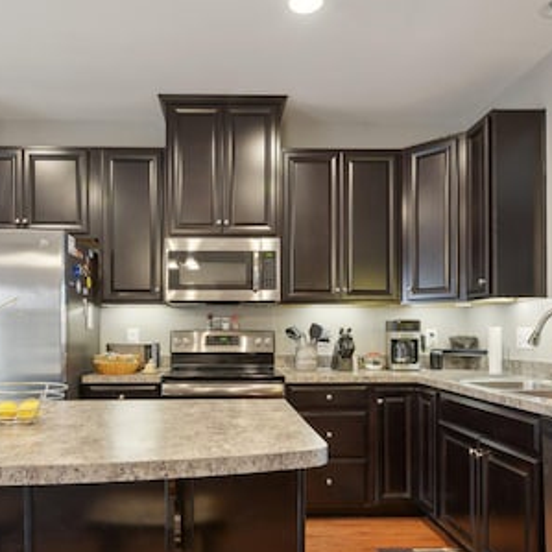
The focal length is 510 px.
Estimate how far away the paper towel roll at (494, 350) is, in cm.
336.3
